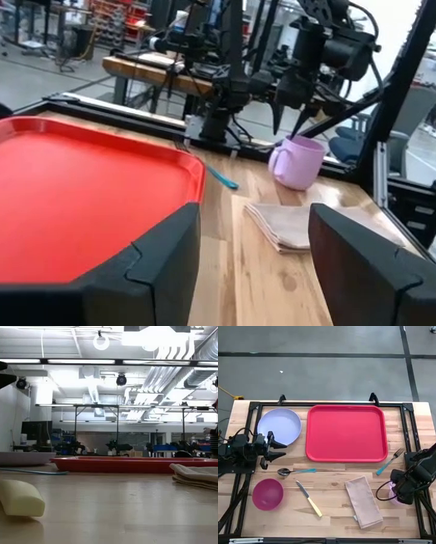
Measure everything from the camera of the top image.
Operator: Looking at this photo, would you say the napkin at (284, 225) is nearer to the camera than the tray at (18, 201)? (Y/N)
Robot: N
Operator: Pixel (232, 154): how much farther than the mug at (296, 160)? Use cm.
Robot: Relative to the camera, pixel (232, 154) is deeper than the mug at (296, 160) by 10.6 centimeters.
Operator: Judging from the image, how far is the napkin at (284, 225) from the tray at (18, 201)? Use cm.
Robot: The tray at (18, 201) lies at a distance from the napkin at (284, 225) of about 35.1 centimeters.
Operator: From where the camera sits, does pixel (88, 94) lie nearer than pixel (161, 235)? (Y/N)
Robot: N
